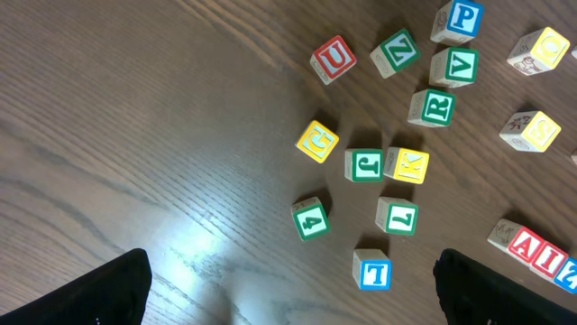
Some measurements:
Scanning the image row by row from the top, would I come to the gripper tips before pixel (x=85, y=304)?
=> yes
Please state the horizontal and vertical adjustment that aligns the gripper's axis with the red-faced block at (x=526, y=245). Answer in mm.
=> right by 235 and down by 128
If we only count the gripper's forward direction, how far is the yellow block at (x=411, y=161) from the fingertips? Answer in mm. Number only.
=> 178
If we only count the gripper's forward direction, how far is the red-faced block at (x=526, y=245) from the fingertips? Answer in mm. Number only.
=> 154
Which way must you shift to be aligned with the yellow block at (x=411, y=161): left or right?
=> right
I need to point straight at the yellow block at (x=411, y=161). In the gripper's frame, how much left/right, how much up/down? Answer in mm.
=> right by 114 and down by 47
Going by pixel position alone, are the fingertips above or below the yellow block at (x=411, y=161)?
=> below
